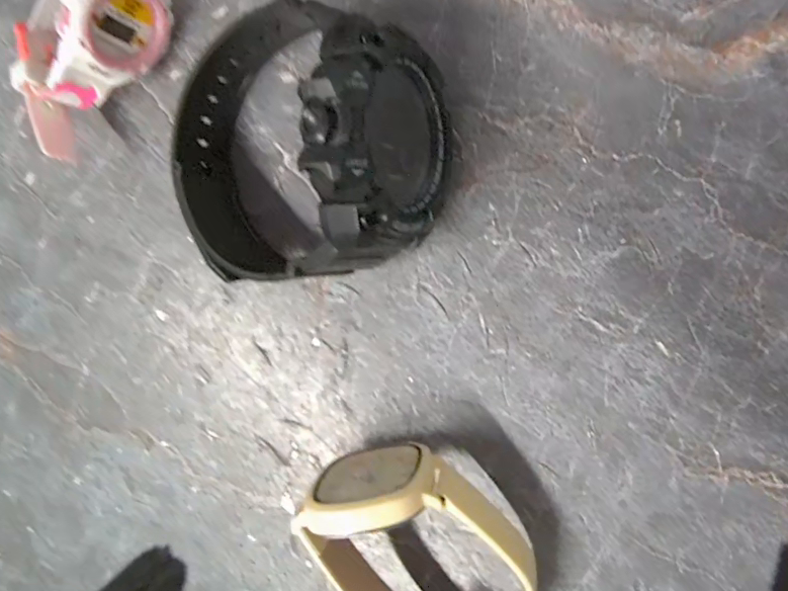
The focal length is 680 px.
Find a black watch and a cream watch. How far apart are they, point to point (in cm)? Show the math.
Black watch: pixel (372, 89), depth ≈ 16.2 cm
Cream watch: pixel (372, 490), depth ≈ 17.5 cm
Gap in the image plane ≈ 9.4 cm
Depth gap = 17.5 - 16.2 = 1.3 cm
Straight-line distance = √(gap in the image plane² + depth gap²) = √(9.4² + 1.3²) = 9.5 cm
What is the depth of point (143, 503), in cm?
22.6
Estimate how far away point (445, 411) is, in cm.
20.1
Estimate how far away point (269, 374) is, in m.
0.216
